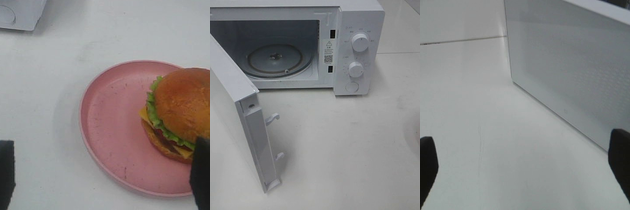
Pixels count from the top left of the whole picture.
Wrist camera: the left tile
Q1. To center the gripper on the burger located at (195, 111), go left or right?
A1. Confirmed: right.

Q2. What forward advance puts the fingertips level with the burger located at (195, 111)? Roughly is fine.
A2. Approx. 0.19 m.

